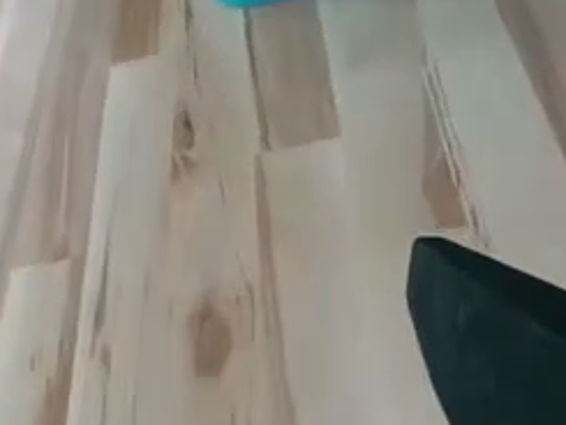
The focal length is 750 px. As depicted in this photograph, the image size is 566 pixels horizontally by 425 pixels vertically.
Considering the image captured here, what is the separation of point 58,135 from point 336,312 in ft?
0.68

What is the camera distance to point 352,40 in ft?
1.37

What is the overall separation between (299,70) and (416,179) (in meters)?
0.10

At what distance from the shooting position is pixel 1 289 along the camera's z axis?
36.8 cm

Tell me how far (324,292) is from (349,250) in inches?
0.89

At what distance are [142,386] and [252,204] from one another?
101 millimetres

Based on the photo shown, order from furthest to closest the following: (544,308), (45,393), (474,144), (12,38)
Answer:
(12,38) → (474,144) → (45,393) → (544,308)

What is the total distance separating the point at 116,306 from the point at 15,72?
0.22 metres

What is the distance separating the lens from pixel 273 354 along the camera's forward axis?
0.32 metres

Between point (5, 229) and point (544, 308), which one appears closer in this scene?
point (544, 308)

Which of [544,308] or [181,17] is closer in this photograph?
[544,308]

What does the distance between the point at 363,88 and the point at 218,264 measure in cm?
12.1

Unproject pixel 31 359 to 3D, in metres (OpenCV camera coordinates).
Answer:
(-0.117, 0.069, 0.338)

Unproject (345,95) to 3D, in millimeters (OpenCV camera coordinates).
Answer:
(31, -60, 394)

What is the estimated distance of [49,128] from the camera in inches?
17.22

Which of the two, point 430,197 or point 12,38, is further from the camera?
point 12,38

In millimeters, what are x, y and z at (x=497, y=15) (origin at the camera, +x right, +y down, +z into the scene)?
(107, -101, 402)

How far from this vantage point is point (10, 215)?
0.40 meters

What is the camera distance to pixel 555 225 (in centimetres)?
32.3

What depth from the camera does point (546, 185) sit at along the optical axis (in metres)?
0.34

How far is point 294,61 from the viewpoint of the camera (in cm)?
41.8

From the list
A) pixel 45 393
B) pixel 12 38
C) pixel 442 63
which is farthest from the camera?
pixel 12 38

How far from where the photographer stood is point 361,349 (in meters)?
0.31
